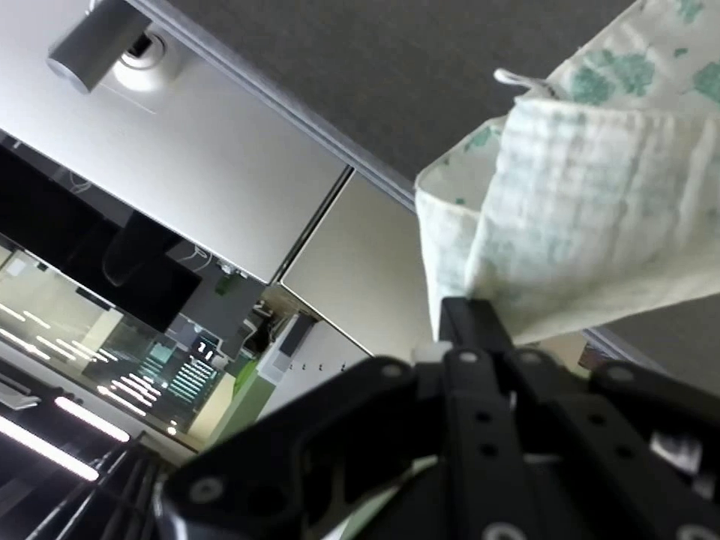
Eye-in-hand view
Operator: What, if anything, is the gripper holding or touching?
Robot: A white cloth with a green pattern.
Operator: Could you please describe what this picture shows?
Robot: A black robotic gripper is at a pale fabric with a green pattern, beside light-coloured desks and a grey partition in an office-like room with a dark monitor and bright ceiling lights, all seen at a tilted angle.
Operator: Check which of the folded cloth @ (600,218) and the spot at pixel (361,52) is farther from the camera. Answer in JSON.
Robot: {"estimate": "spot at pixel (361,52)"}
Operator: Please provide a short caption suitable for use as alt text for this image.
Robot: A black gripper handles a green-patterned white cloth in an office-like room.
